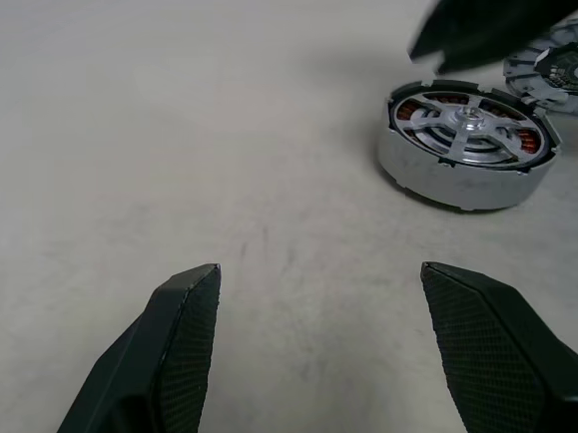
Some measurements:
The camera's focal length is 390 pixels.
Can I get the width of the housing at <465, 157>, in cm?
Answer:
8.9
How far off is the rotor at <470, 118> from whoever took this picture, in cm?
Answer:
21.3
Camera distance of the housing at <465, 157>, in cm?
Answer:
20.0
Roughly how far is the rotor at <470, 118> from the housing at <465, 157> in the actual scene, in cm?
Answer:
2.9
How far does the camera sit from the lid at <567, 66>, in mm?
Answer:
229
